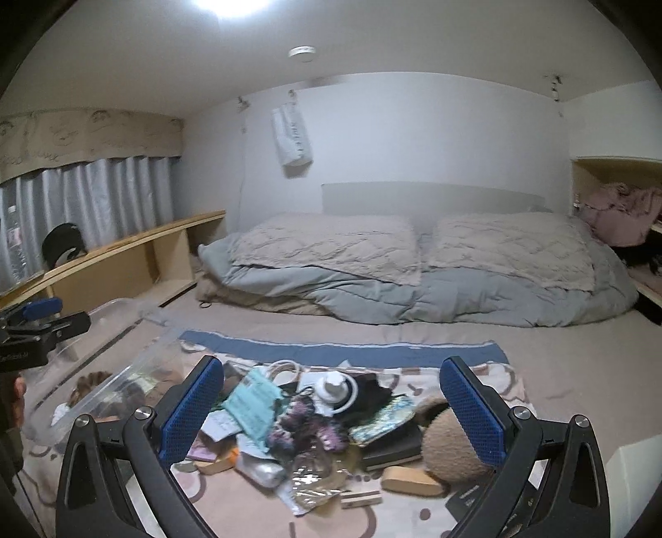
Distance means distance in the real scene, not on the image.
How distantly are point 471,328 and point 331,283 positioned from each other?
0.445 meters

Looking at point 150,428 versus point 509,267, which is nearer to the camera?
point 150,428

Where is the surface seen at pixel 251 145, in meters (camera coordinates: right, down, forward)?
(-0.417, -0.705, 1.115)

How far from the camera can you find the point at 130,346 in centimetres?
58.5

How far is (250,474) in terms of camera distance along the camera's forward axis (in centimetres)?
27.5

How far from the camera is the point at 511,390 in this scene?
368mm

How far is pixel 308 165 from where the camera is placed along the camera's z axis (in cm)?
111.3

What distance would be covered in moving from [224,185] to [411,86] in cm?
107.9

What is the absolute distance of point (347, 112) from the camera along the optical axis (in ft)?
3.237

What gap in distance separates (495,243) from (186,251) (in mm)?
1234

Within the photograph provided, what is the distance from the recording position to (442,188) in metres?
1.030

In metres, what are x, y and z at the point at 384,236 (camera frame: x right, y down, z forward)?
(0.166, -0.158, 0.812)

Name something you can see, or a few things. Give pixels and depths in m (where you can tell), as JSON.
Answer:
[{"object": "patterned mat", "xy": [509, 381], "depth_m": 0.387}, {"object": "teal packet", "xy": [253, 399], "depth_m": 0.368}, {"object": "clear plastic bin", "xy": [120, 373]}]

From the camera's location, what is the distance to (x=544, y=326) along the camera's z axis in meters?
0.576

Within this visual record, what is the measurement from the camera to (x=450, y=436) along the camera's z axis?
0.247m

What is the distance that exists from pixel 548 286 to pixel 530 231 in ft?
0.705

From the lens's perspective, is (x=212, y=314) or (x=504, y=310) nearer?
(x=504, y=310)

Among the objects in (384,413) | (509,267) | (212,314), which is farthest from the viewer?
(212,314)
